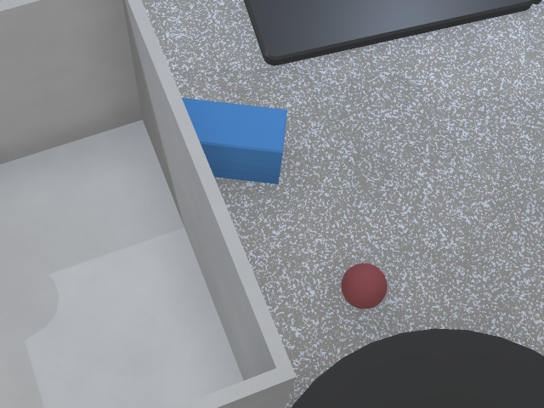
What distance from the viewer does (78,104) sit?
602mm

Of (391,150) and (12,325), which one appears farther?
(391,150)

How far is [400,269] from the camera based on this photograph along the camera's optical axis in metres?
0.620

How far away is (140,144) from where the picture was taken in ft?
2.117

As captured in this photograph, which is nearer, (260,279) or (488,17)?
(260,279)

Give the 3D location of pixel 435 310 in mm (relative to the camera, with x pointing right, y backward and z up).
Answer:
(116, -608, -75)

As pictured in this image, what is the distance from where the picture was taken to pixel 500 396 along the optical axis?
57.7 cm

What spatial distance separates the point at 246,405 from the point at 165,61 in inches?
7.57

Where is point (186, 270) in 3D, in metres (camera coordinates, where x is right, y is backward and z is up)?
(-0.060, -0.607, -0.047)

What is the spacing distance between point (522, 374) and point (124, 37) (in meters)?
0.345

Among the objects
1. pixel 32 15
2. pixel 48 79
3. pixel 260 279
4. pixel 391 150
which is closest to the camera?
pixel 32 15

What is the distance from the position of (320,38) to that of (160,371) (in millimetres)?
288

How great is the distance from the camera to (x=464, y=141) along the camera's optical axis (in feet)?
2.182

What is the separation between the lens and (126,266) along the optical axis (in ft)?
1.988

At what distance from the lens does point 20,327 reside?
1.917 feet

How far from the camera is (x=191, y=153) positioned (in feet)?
1.503

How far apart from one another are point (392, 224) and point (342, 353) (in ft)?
0.342
